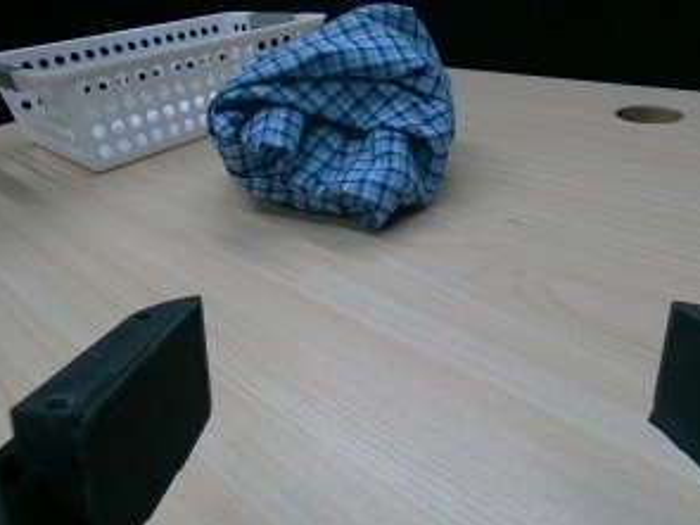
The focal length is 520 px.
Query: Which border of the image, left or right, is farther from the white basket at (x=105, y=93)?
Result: right
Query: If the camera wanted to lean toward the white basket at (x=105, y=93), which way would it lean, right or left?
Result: left
